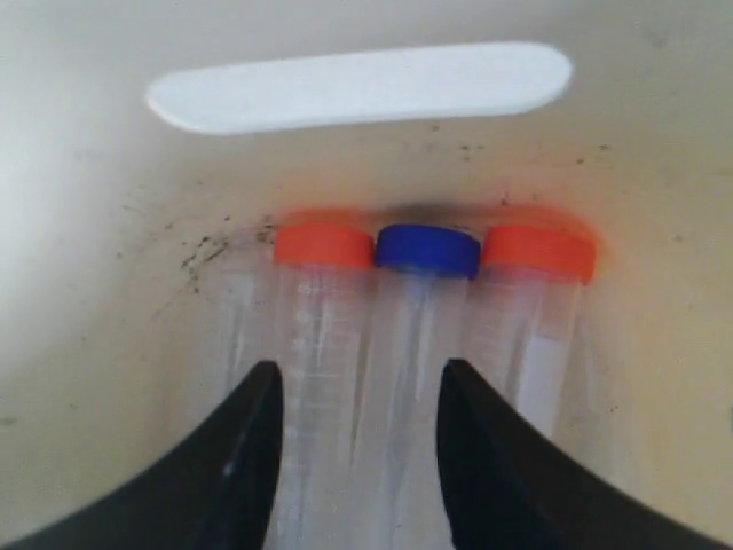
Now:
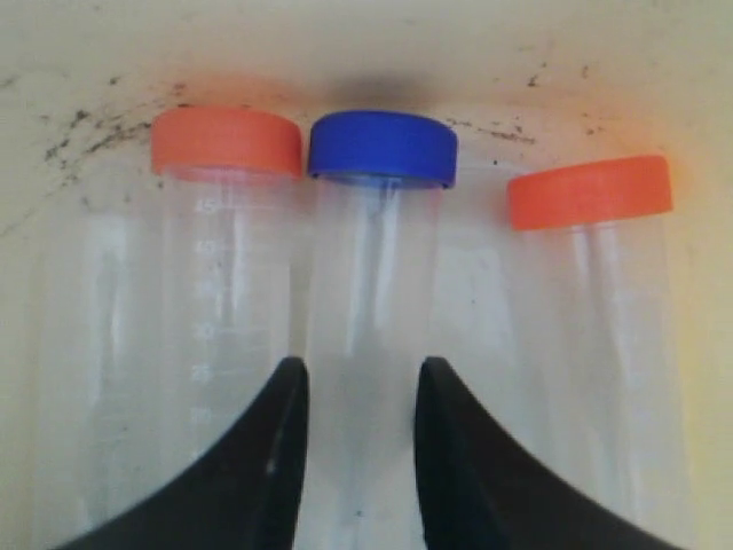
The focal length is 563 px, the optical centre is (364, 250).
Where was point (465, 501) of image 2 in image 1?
on the gripper
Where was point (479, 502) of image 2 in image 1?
on the gripper
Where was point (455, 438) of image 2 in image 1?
on the gripper
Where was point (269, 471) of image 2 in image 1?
on the gripper
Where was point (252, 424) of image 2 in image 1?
on the gripper
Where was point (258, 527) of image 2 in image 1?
on the gripper
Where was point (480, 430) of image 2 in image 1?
on the gripper
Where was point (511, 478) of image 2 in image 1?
on the gripper
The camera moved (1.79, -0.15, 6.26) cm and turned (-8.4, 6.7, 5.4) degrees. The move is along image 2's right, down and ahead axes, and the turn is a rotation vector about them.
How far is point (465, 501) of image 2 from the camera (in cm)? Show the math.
In image 1: it moves with the camera, so can't triangulate
Estimated depth ≈ 7.6 cm
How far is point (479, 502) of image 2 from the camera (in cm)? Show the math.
In image 1: it moves with the camera, so can't triangulate
Estimated depth ≈ 7.0 cm
